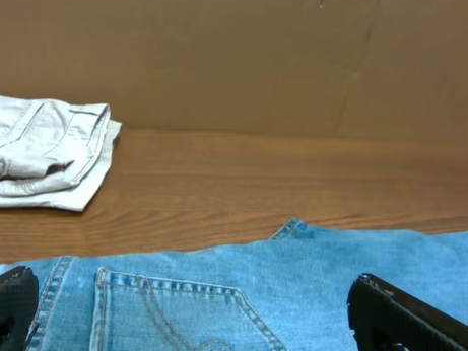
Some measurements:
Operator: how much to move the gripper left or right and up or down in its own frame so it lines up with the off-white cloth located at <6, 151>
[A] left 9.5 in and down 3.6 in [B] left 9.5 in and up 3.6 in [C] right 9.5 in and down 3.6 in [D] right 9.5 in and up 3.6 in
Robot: A
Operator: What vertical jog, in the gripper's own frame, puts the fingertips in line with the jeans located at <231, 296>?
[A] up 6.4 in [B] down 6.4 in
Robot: B
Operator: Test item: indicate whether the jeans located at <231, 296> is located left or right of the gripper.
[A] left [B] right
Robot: B
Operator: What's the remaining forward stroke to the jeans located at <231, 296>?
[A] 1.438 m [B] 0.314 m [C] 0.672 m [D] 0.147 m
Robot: D
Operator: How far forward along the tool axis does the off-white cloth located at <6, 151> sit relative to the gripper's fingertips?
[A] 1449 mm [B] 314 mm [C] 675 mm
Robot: B
